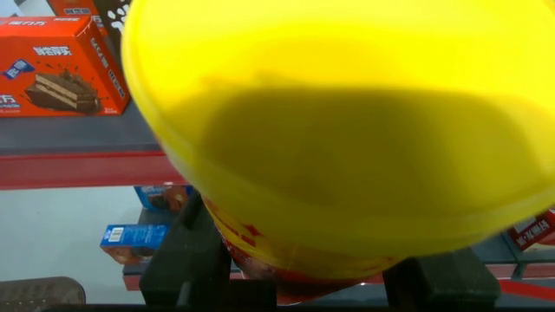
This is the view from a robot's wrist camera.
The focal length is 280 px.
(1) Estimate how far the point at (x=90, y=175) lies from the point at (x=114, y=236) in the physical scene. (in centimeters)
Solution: 34.3 centimeters
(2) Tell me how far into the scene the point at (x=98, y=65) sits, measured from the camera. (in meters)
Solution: 0.295 meters
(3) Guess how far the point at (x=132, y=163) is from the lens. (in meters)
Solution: 0.299 meters
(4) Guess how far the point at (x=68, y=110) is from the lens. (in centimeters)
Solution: 32.7 centimeters
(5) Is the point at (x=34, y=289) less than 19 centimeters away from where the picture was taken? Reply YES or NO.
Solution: NO
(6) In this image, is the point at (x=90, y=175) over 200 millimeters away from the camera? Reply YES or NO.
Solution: YES
